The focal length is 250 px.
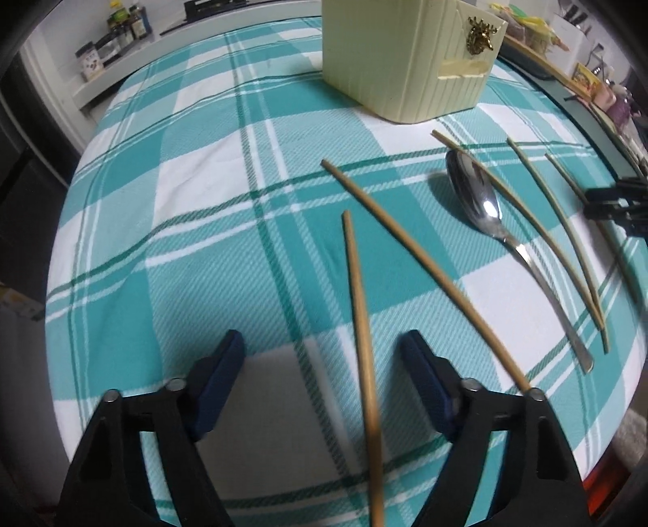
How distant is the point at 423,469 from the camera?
0.089 meters

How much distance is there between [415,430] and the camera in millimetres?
98

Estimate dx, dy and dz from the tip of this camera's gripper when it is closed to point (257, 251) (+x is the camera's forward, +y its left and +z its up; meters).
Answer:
(0.005, 0.035, 0.044)

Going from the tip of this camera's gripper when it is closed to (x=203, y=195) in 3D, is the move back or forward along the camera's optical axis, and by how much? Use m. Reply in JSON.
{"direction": "forward", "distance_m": 0.021}

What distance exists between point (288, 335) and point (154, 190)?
15.4 cm

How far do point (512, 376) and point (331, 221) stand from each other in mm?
144

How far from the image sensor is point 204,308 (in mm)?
123

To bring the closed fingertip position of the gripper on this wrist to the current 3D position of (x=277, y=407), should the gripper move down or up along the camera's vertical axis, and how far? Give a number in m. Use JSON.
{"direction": "down", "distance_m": 0.031}

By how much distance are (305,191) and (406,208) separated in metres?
0.064

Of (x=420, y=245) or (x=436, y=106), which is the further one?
(x=436, y=106)

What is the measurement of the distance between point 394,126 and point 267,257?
0.496ft

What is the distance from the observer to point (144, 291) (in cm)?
12.6

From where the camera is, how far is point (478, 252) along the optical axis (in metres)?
0.134

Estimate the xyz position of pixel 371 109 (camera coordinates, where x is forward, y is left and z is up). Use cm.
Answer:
(18.5, -4.4, 13.9)

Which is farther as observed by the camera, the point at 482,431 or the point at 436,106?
the point at 436,106

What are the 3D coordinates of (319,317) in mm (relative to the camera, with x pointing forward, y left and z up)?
(121, 1, -24)

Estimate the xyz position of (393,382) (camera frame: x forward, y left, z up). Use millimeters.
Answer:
(109, -35, -55)

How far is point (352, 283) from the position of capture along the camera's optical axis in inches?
5.03

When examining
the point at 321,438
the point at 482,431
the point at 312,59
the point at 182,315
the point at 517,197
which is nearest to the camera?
the point at 482,431

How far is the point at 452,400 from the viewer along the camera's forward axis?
6.5 cm

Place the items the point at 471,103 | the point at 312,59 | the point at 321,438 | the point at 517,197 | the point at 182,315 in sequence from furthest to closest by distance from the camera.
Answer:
the point at 312,59 > the point at 471,103 > the point at 517,197 > the point at 182,315 > the point at 321,438

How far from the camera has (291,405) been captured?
0.105 metres

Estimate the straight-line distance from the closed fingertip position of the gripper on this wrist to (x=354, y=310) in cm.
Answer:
2.3

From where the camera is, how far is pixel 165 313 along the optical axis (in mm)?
121

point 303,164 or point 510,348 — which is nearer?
point 510,348

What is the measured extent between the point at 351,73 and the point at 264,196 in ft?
0.472

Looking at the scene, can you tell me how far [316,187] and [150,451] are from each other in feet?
0.637
